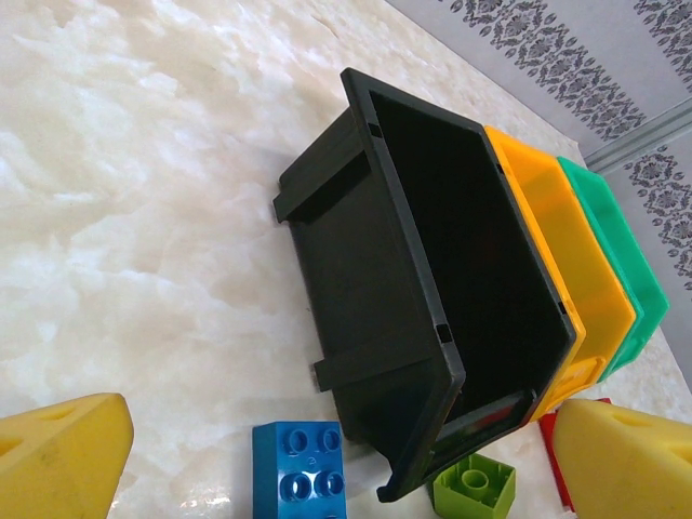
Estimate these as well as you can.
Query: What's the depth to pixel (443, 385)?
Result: The camera is 5.9 inches from pixel (443, 385).
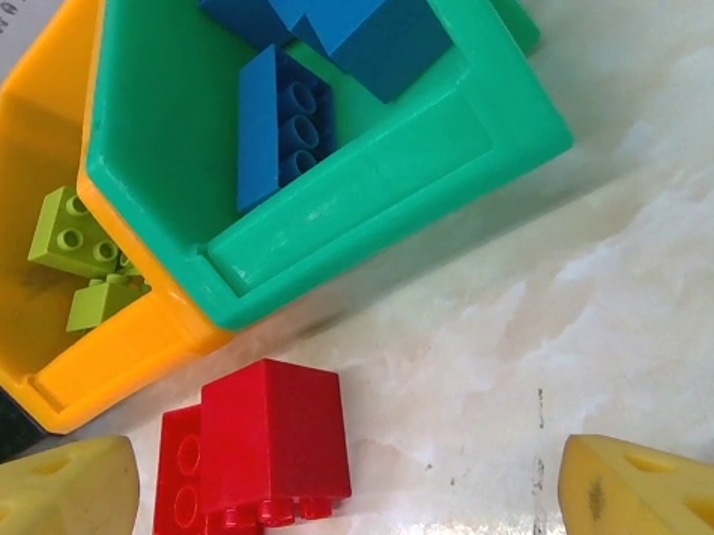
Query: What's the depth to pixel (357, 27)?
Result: The camera is 7.1 inches from pixel (357, 27).
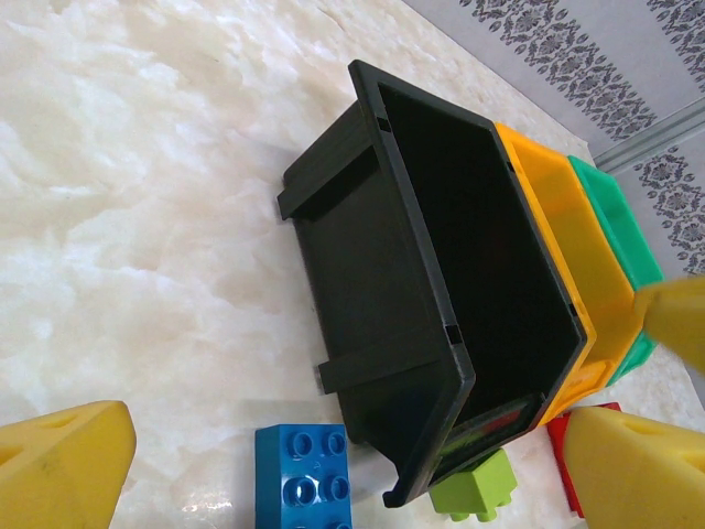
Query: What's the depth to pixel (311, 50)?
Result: The camera is 12.4 inches from pixel (311, 50).
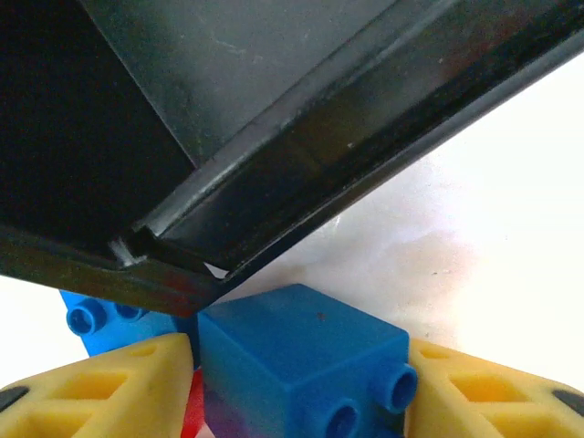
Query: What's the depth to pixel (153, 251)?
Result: The camera is 2.4 inches from pixel (153, 251).
